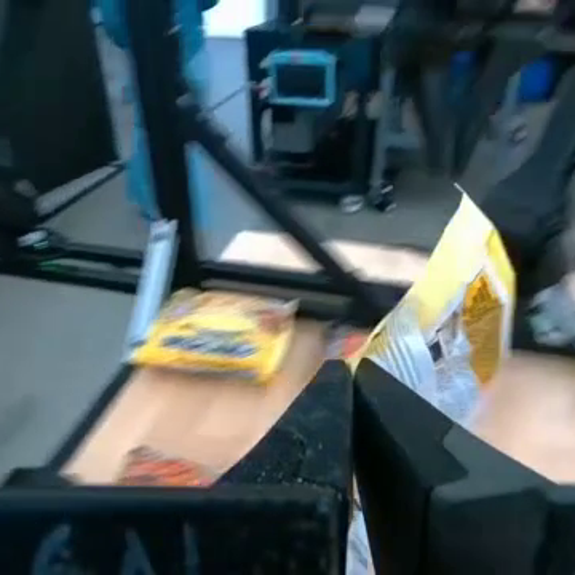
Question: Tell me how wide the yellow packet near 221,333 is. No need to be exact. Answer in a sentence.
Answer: It's about 141 millimeters across.

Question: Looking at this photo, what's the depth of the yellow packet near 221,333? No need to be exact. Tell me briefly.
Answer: Looks like 515 millimeters.

